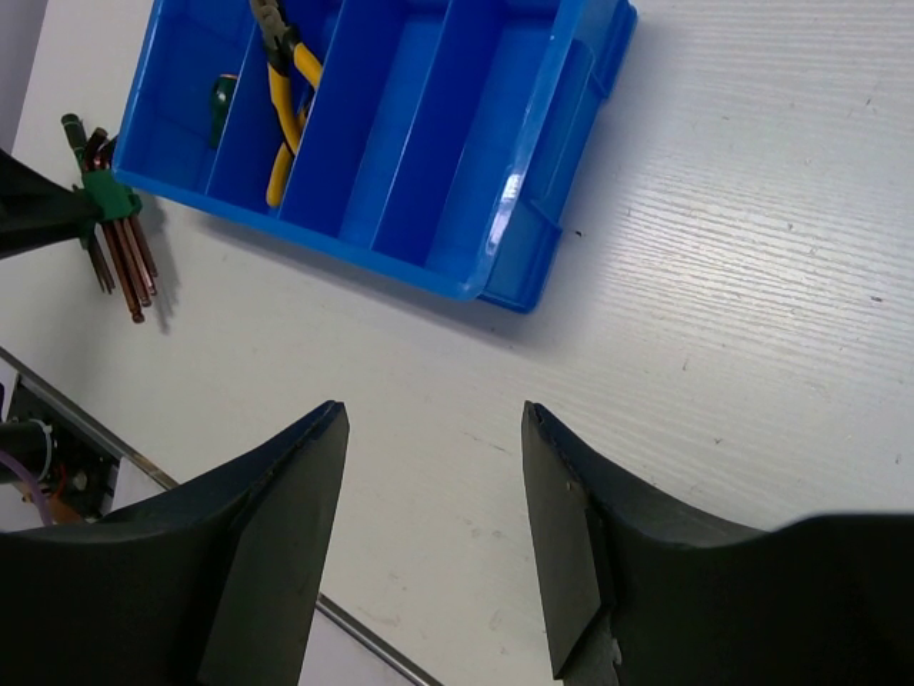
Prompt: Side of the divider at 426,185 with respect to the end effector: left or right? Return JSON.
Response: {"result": "left"}

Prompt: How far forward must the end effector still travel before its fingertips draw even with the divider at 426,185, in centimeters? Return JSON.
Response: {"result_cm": 22}

